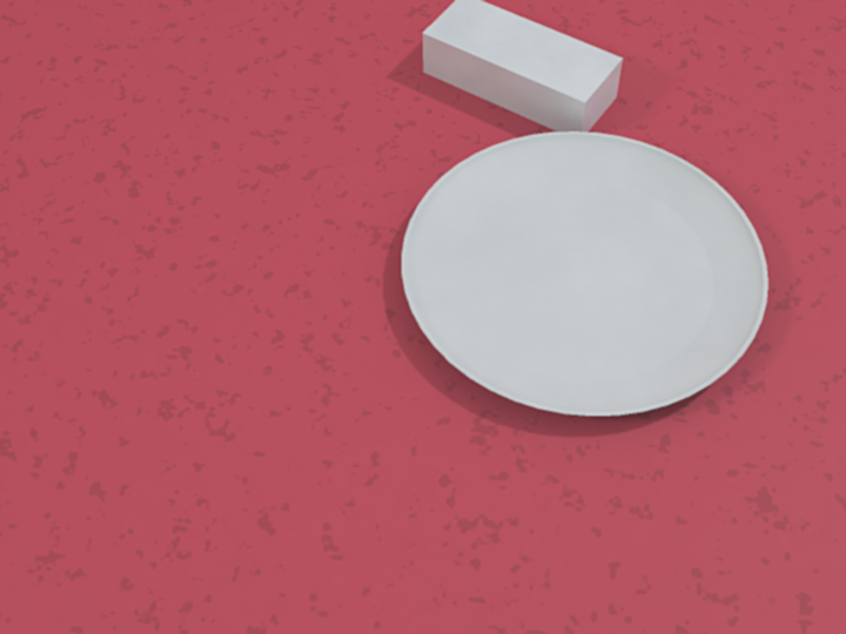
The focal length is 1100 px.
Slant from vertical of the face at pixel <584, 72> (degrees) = 90
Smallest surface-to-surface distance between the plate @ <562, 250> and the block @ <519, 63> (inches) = 0.2
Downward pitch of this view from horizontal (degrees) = 54
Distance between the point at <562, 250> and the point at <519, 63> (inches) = 4.1
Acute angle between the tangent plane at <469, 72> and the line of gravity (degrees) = 0
